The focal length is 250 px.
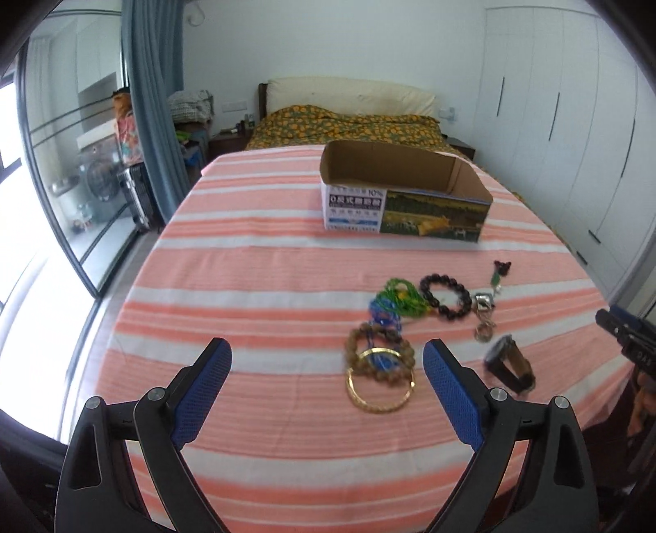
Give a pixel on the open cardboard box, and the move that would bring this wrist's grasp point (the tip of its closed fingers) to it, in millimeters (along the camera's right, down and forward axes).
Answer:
(404, 213), offset (121, -123, 239)

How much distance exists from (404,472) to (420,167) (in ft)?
1.79

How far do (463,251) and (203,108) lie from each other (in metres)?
2.45

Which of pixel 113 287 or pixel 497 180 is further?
pixel 497 180

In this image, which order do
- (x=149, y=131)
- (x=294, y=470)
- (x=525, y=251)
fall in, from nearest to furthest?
(x=294, y=470) < (x=525, y=251) < (x=149, y=131)

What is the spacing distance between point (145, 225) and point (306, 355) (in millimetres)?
1998

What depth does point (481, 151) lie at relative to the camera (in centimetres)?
225.9

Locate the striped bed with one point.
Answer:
(246, 263)

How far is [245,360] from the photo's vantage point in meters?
0.24

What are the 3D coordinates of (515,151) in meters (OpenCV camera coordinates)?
(1.858, -1.175, 1.736)

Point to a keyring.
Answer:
(484, 316)

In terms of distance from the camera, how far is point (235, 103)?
200.6 cm

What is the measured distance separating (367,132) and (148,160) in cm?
175.4

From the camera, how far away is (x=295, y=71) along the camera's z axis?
183.7cm

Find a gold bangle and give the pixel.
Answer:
[379, 390]

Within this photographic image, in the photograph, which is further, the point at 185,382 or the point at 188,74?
the point at 188,74

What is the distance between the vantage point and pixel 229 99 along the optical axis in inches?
77.26

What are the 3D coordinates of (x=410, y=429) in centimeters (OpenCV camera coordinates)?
(7.7, 14.3, 18.7)

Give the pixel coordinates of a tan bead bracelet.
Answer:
(369, 349)

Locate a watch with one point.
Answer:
[509,363]

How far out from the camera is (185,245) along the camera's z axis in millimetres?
366

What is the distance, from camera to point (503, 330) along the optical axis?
10.37 inches

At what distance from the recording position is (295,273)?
330 millimetres
